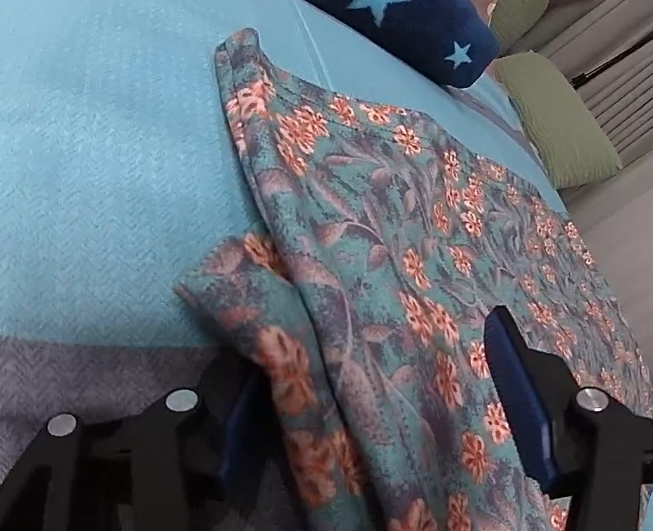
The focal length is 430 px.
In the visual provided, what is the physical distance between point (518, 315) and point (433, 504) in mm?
139

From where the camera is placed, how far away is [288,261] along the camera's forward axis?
0.12m

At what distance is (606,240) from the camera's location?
1236 mm

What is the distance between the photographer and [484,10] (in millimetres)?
1089

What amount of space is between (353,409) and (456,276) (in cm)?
10.9

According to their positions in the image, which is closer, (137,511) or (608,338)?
(137,511)

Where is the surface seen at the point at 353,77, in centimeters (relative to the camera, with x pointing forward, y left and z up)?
(25.0, -1.5, 11.5)

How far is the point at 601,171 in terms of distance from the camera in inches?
43.44

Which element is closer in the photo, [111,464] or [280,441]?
[111,464]

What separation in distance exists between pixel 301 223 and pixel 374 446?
0.07m

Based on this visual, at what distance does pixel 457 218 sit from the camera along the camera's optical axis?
229mm

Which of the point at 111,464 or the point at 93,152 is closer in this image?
the point at 111,464

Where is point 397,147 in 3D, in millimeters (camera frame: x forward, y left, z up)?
(212, -36, 60)

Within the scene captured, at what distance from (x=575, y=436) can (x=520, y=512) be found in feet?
0.30

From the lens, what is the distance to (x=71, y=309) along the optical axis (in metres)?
0.09

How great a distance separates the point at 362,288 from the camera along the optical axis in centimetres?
13.1

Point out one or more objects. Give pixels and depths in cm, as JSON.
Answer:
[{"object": "teal blanket", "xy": [41, 144], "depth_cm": 10.0}]

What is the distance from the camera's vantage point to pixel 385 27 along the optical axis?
34.2cm
